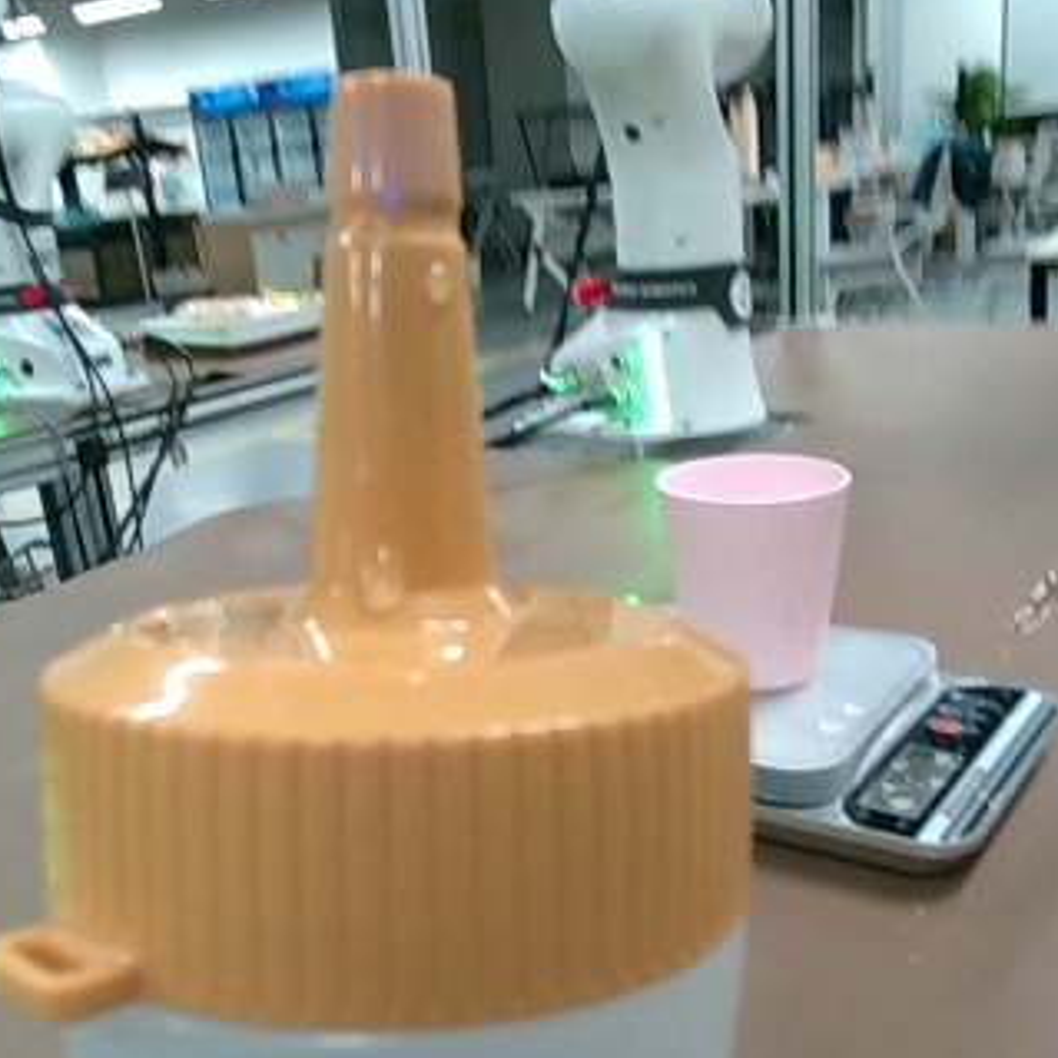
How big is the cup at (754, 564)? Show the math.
Real size ≈ 9.7 cm
Edge pixels: (754, 456), (754, 688)
Size in the image = 688 - 456 = 232 px
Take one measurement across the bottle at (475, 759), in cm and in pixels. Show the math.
Real size ≈ 5.2 cm
Edge pixels: (48, 759), (747, 759)
Size in the image = 747 - 48 = 699 px
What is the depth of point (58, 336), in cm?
163.6
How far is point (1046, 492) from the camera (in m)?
0.89
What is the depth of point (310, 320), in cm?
211.1
